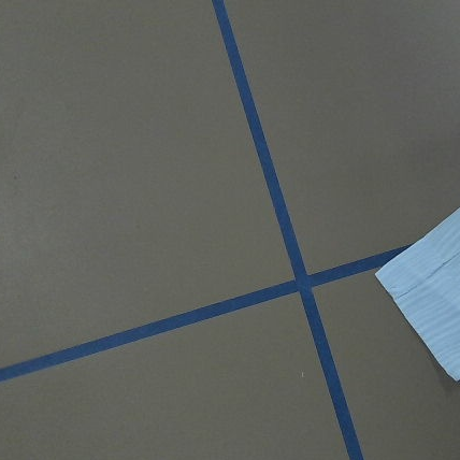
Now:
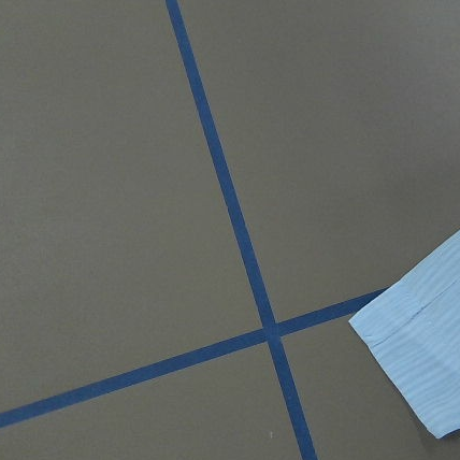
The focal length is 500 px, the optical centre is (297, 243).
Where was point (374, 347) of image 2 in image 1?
[398, 298]
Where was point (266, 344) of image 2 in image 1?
[298, 294]
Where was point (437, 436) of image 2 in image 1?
[456, 379]
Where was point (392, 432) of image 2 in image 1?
[414, 375]
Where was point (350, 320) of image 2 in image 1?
[377, 273]
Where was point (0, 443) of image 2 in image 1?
[57, 378]
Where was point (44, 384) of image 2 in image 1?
[96, 326]
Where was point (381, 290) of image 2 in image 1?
[406, 246]
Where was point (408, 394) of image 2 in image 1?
[430, 341]
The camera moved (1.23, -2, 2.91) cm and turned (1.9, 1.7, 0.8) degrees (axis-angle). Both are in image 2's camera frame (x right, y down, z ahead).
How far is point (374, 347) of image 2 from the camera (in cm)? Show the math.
In image 1: (398, 298)
Lens distortion: small
Without the rotation = (398, 298) rotated by (-1.9, -1.7, -0.8) degrees = (384, 313)
Disparity in y = 313 - 347 = -34 px
Pixels from centre = 313 - 243 = 70 px
Depth = (focal length · move down - pixels from centre · move ahead) / disparity = (500 · (-2) - 70 · 2.91) / (-34) = (-1000 - 203.7) / (-34) = -1203.7 / (-34) = 35.4 cm
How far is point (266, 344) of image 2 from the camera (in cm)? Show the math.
In image 1: (298, 294)
Lens distortion: small
Without the rotation = (298, 294) rotated by (-1.9, -1.7, -0.8) degrees = (284, 311)
Disparity in y = 311 - 344 = -33 px
Pixels from centre = 311 - 243 = 68 px
Depth = (focal length · move down - pixels from centre · move ahead) / disparity = (500 · (-2) - 68 · 2.91) / (-33) = (-1000 - 197.88) / (-33) = -1197.88 / (-33) = 36.3 cm
